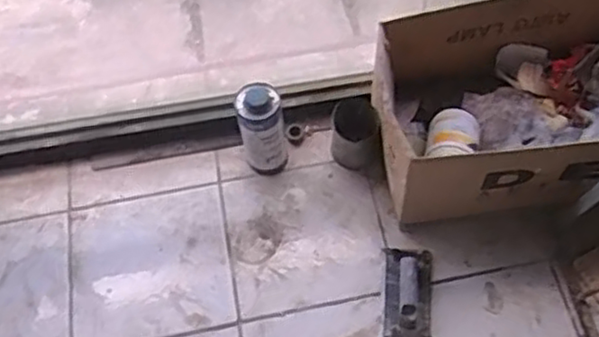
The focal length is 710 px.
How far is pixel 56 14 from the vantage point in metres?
2.551

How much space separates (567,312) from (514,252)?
0.477 feet

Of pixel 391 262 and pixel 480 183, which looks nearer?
pixel 480 183

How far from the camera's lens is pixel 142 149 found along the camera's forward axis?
154.0 cm

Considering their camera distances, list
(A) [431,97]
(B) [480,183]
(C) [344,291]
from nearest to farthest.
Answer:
(B) [480,183], (C) [344,291], (A) [431,97]

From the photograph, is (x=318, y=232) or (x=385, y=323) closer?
(x=385, y=323)

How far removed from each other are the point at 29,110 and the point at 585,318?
1257mm

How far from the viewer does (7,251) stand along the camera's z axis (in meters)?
1.450

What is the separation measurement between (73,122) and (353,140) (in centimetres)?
61.5

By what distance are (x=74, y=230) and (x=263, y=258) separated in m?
0.391

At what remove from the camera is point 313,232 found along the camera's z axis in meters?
1.427

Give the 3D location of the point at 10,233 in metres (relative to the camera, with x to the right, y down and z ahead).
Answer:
(-0.577, 0.131, 1.470)

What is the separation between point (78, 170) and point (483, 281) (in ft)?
2.827

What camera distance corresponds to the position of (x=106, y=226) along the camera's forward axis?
1.469m

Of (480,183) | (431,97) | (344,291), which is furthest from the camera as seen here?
(431,97)

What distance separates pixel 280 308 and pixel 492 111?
22.46 inches

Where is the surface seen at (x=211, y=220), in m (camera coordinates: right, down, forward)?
(-0.176, 0.104, 1.447)

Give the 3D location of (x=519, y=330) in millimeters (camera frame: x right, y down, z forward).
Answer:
(403, 296, 1273)

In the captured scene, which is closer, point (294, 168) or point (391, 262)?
point (391, 262)

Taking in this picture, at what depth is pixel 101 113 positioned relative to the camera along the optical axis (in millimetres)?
1588

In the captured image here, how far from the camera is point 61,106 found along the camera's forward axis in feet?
5.283

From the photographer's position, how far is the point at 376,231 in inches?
54.93

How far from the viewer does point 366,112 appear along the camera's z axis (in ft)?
4.851
